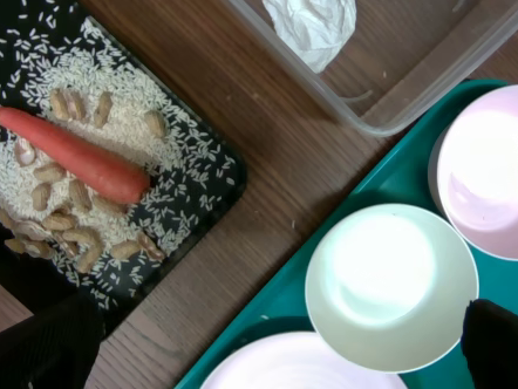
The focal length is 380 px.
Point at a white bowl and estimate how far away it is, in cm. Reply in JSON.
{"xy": [393, 272], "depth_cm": 29.6}
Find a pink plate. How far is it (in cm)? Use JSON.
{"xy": [286, 361], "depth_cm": 30.6}
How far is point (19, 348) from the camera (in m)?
0.067
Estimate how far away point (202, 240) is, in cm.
30.8
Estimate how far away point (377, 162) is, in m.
0.303
